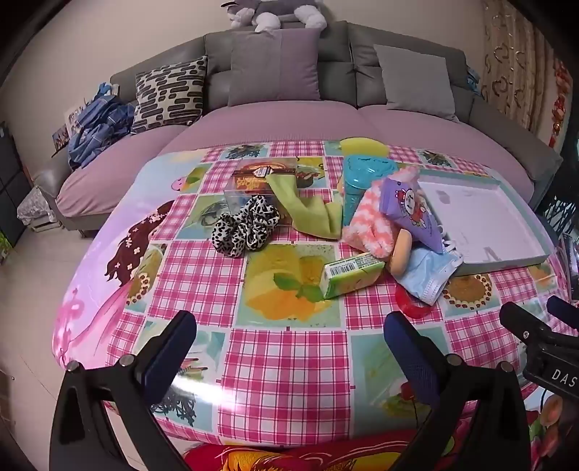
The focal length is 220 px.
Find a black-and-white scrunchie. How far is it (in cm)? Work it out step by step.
Pixel: (248, 229)
Opposite edges: (214, 246), (276, 210)
Size in pixels = √((276 - 214)² + (246 - 210)²) = 72 px
Actual size ≈ 9.3 cm
Distance = focal length × actual size / size in pixels = 220 × 9.3 / 72 = 28.4 cm
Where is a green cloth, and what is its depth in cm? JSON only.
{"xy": [316, 218], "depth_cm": 27.5}
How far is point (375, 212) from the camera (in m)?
0.22
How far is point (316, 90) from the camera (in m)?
0.78
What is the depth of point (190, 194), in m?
0.40
